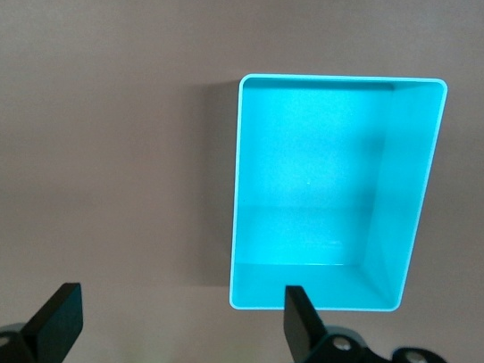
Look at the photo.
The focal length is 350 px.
How wide does the rectangular turquoise plastic bin at pixel column 335, row 150 measure, in mm? Number only.
=> 250
